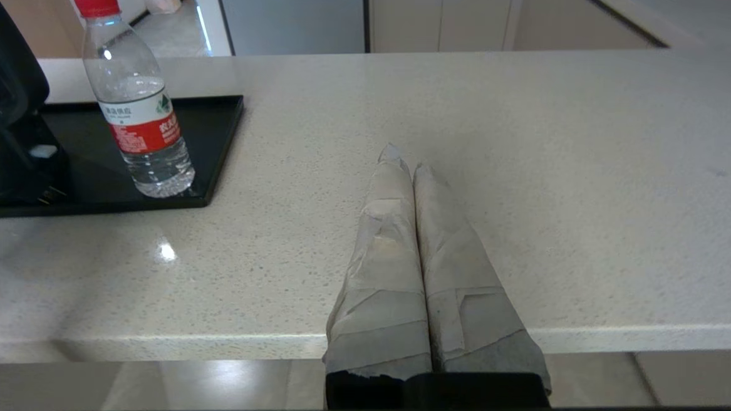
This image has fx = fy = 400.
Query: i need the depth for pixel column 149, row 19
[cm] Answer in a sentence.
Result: From the lens, pixel column 149, row 19 is about 339.7 centimetres away.
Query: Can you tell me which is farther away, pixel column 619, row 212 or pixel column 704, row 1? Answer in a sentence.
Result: Between pixel column 619, row 212 and pixel column 704, row 1, the one lying at greater depth is pixel column 704, row 1.
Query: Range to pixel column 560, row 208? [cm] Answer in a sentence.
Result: Seen from the camera, pixel column 560, row 208 lies at a depth of 41.0 centimetres.
